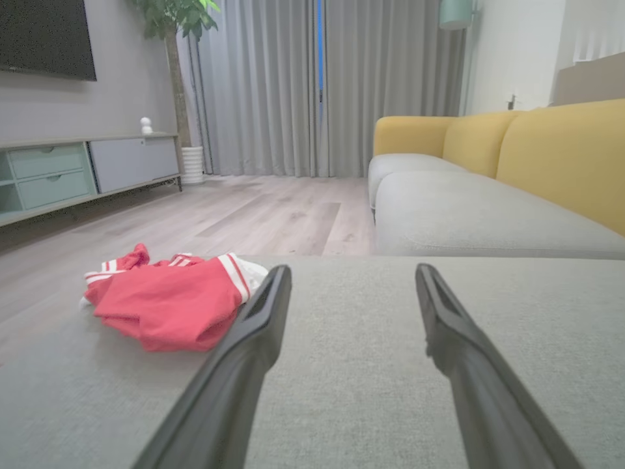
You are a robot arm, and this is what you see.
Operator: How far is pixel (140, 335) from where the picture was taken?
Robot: Pixel (140, 335) sits about 265 millimetres away.
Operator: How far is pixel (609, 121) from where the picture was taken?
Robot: Pixel (609, 121) sits about 795 millimetres away.
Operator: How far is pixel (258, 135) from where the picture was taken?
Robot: Pixel (258, 135) sits about 3815 millimetres away.
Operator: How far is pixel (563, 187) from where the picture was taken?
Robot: Pixel (563, 187) sits about 970 millimetres away.
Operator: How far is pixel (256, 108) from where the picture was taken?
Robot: Pixel (256, 108) sits about 3736 millimetres away.
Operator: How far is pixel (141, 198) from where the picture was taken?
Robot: Pixel (141, 198) sits about 2755 millimetres away.
